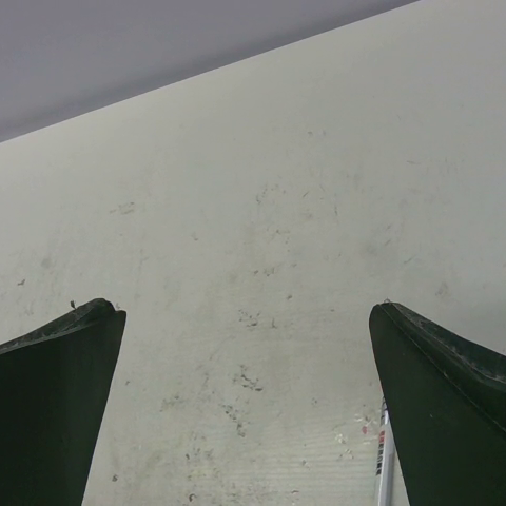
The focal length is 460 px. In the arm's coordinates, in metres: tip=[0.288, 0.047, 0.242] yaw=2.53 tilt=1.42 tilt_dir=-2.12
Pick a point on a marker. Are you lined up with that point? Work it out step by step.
Marker: pixel (383, 464)
Going straight down, the gripper lands at: (366, 431)
Gap right in the picture ≈ 0.009 m
Gap up in the picture ≈ -0.024 m
Picture right, in the arm's axes = (cos(yaw), sin(yaw)) = (cos(2.53), sin(2.53)) = (-0.819, 0.574)
Picture up, in the arm's axes = (-sin(yaw), cos(yaw)) = (-0.574, -0.819)
Move = gap right × picture right + gap up × picture up = 0.009 × (-0.819, 0.574) + (-0.024) × (-0.574, -0.819) = (0.006, 0.025) m
New position = tip + move = (0.288, 0.047) + (0.006, 0.025) = (0.294, 0.072) m
Length of the move = √(0.006² + 0.025²) = 0.026 m
Lined up (within 0.02 m)? 0.026 ≥ 0.02, so no
